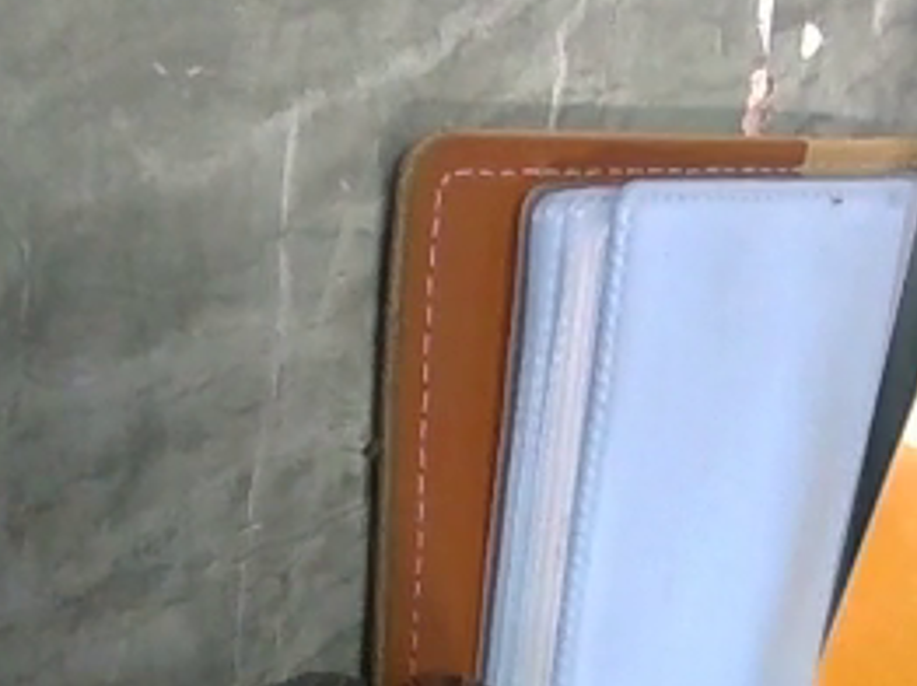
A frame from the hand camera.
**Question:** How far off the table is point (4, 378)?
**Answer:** about 0.000 m

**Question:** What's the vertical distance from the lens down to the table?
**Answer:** about 0.112 m

